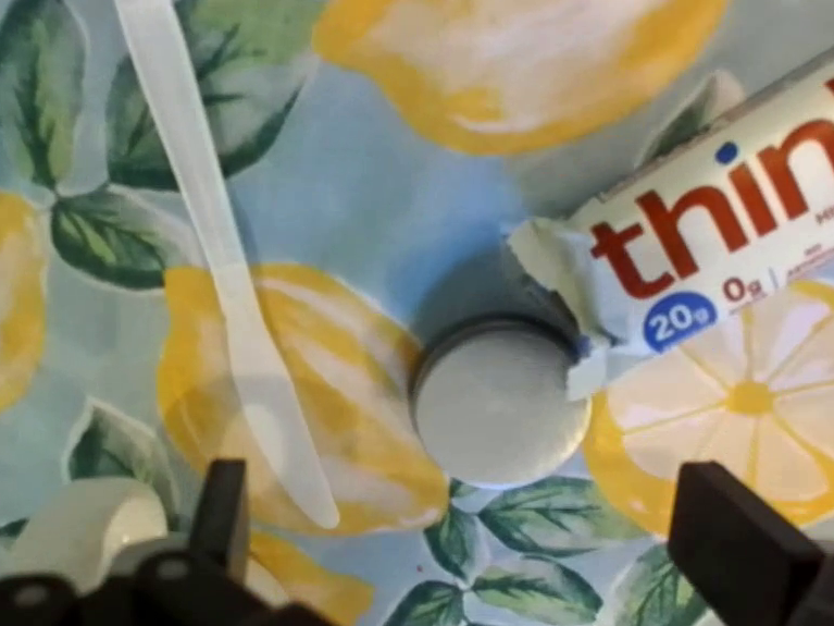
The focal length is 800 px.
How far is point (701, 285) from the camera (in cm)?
16.8
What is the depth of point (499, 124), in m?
0.18
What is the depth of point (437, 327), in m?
0.20
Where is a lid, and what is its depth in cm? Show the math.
Pixel: (502, 402)
Endpoints: (464, 334), (533, 481)
Size in pixels = sqrt((533 - 464)**2 + (481 - 334)**2) = 162 px
Physical size ~ 4.2 cm
Depth = focal length * physical size / size in pixels = 800 * 4.2 / 162 = 20.7 cm
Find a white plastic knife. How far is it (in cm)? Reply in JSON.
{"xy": [224, 249], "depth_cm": 19.2}
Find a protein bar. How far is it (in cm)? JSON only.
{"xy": [779, 184], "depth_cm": 15.8}
